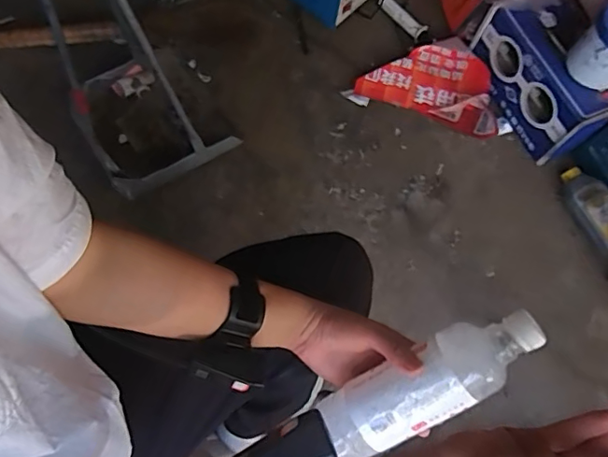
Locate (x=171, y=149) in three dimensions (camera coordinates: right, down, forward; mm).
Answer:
(-302, -178, 1173)

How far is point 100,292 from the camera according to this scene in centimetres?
40.4

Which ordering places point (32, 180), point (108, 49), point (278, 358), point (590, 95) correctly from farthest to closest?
point (108, 49) → point (590, 95) → point (278, 358) → point (32, 180)

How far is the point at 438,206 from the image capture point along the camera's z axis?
1224 mm

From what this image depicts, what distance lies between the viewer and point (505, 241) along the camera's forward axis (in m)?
1.22

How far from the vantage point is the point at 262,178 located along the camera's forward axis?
3.992ft

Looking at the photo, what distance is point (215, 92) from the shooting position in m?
1.25

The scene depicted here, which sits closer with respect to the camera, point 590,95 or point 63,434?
point 63,434

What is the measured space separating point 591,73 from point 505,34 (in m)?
0.20

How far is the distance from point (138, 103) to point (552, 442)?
1.10m

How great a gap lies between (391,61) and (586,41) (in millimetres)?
405

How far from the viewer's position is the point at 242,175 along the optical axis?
3.971 ft

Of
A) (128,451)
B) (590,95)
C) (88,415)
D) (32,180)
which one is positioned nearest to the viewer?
(32,180)

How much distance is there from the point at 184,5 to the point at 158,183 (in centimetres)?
47.6

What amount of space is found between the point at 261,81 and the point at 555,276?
781 mm

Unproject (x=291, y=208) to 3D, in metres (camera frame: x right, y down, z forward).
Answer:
(-0.031, -0.045, 1.191)

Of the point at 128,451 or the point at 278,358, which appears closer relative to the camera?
the point at 128,451

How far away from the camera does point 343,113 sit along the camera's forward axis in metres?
1.27

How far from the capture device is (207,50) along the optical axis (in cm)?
125.0

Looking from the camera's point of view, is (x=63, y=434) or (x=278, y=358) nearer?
(x=63, y=434)

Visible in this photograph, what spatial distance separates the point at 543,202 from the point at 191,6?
949 millimetres

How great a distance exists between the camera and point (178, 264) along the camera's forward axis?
0.45m

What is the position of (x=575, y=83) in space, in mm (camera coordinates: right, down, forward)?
(544, -295, 1145)
